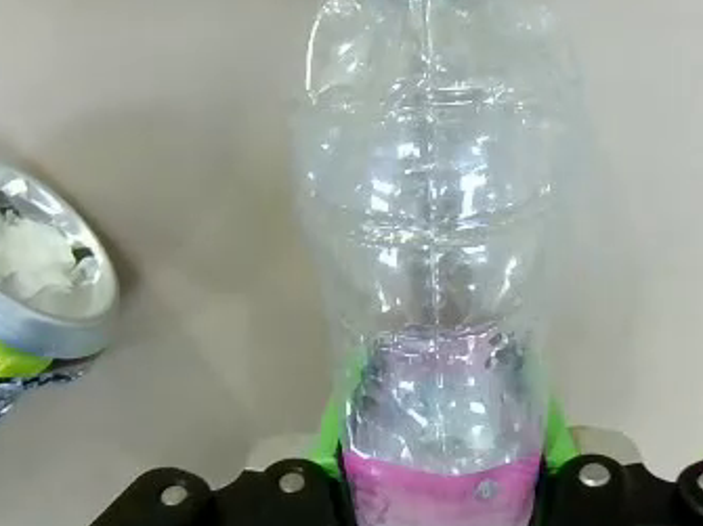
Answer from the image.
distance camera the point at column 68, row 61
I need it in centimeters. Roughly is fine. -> 16
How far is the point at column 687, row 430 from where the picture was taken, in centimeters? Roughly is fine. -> 18
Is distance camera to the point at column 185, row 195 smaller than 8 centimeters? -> no
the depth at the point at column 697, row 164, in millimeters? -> 162
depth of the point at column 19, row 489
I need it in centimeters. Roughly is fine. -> 19
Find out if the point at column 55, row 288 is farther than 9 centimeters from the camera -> yes
